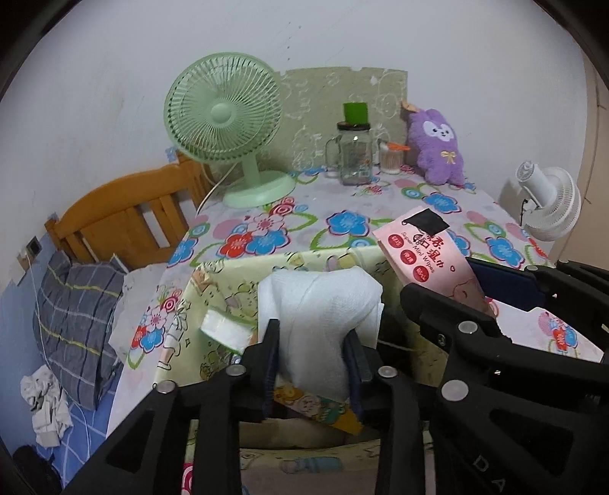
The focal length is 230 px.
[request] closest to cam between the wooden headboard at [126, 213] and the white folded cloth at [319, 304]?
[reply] The white folded cloth
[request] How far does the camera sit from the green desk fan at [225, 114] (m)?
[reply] 0.298 m
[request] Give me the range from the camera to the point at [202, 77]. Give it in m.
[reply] 0.255 m
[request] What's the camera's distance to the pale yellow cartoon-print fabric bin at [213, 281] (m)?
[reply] 0.193 m
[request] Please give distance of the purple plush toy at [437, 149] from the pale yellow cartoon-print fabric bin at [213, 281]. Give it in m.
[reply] 0.545 m
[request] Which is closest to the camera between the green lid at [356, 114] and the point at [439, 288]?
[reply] The point at [439, 288]
